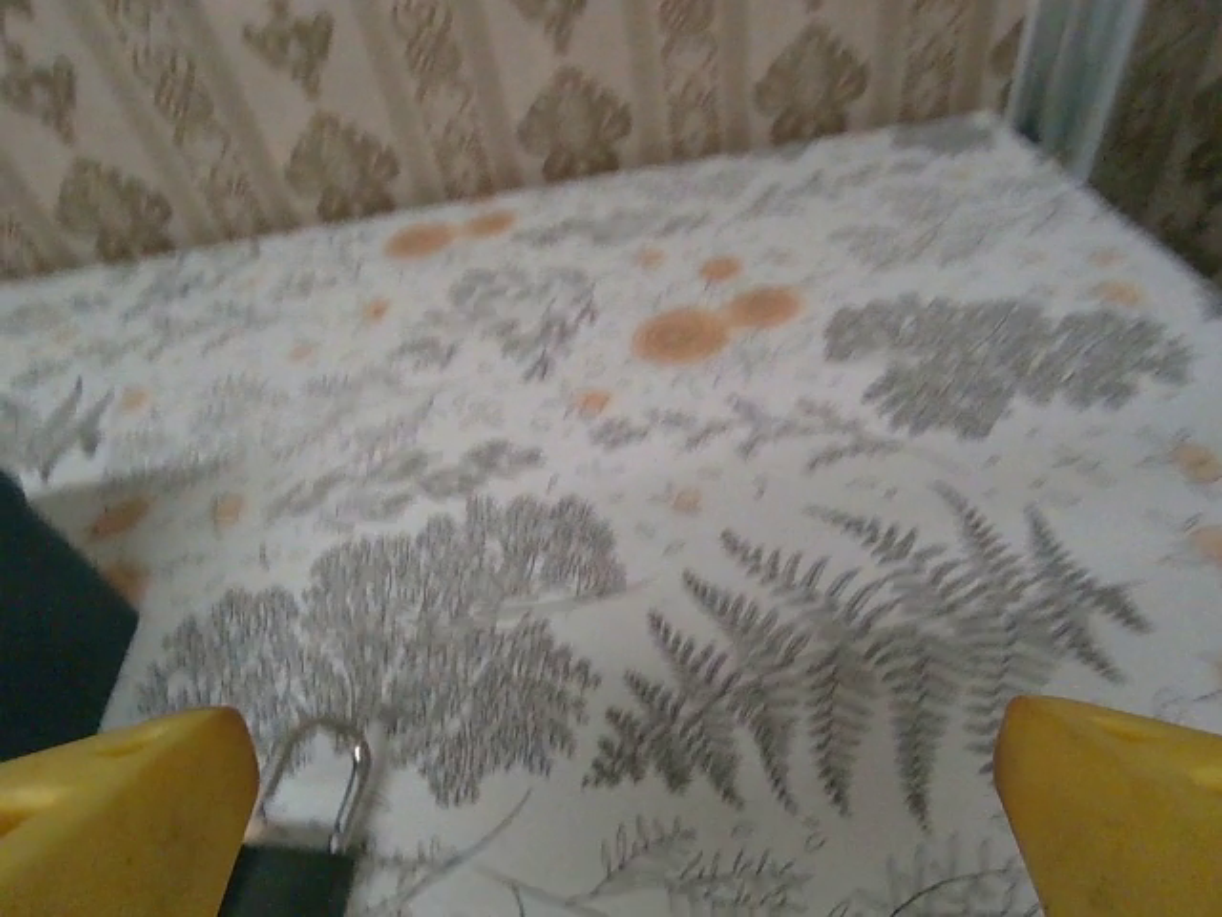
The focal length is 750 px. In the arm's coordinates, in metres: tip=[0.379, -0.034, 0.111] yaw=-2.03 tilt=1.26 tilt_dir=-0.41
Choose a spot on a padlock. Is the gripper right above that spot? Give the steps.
Padlock: at (302, 851)
Going straight down, the gripper lands: below the picture
Offset right in the picture ≈ -0.090 m
Offset up in the picture ≈ 0.022 m
Picture right, in the arm's axes = (cos(yaw), sin(yaw)) = (cos(-2.03), sin(-2.03)) = (-0.443, -0.896)
Picture up, in the arm's axes = (-sin(yaw), cos(yaw)) = (0.896, -0.443)
Move = offset right · picture right + offset up · picture up = -0.090 · (-0.443, -0.896) + 0.022 · (0.896, -0.443) = (0.060, 0.071) m
Goal = tip + move = (0.379, -0.034) + (0.060, 0.071) = (0.439, 0.037) m
Distance to move = √(0.060² + 0.071²) = 0.093 m
Lined up (within 0.02 m)? 0.093 ≥ 0.02, so no
